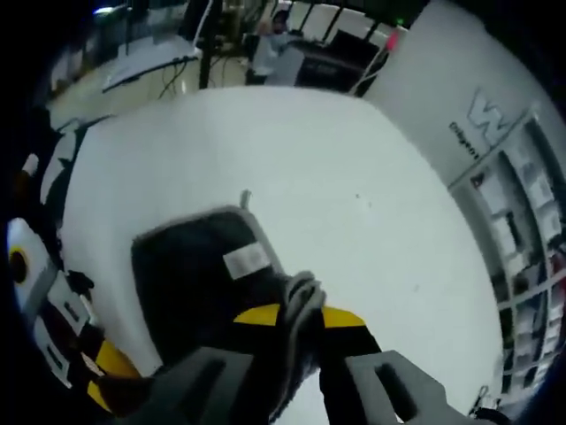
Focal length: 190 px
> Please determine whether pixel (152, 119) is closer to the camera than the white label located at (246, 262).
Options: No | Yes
No
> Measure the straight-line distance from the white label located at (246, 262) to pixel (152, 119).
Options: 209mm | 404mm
404mm
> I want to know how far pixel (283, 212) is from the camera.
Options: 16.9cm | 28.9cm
28.9cm
